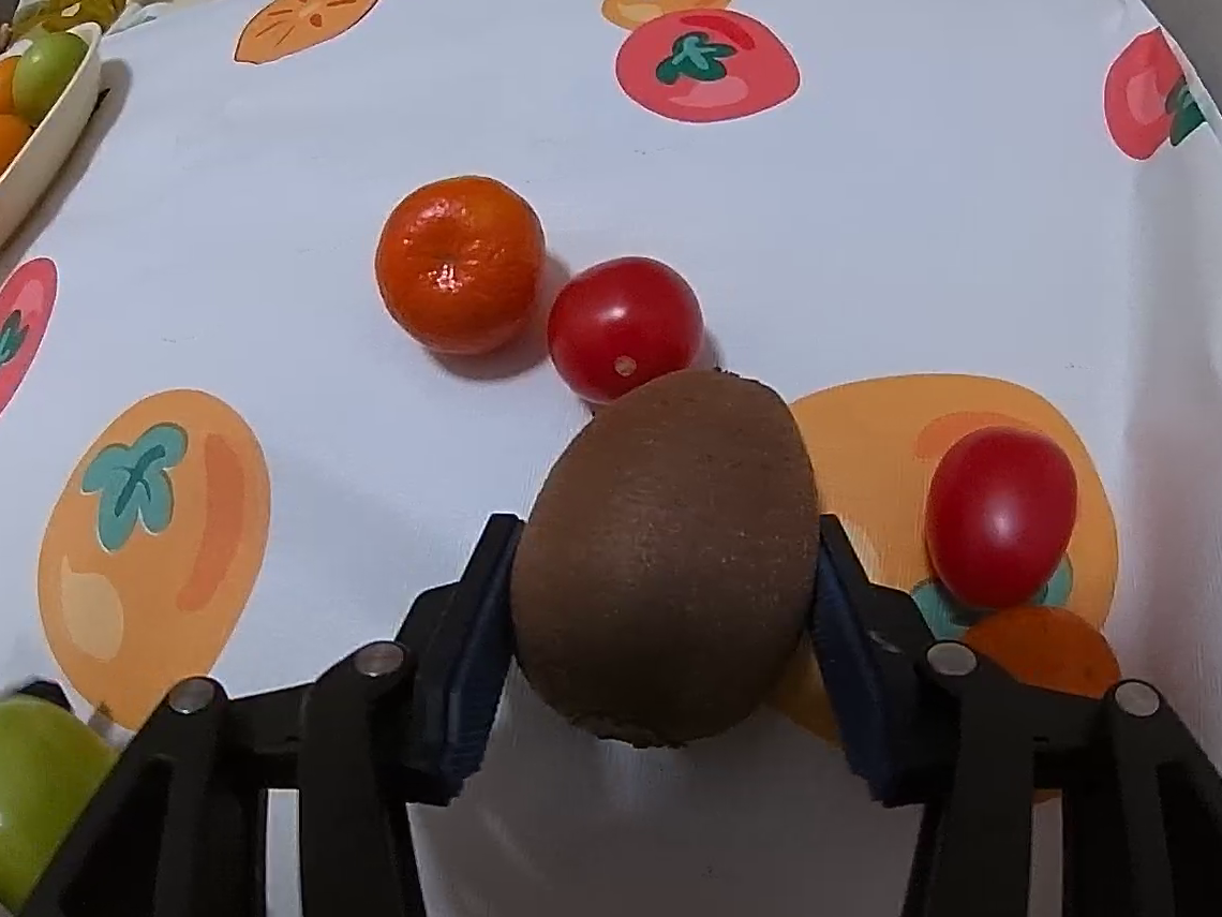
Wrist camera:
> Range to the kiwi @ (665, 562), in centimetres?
About 9.0 centimetres from the camera.
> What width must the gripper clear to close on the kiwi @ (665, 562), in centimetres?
Around 4.6 centimetres, I'd say.
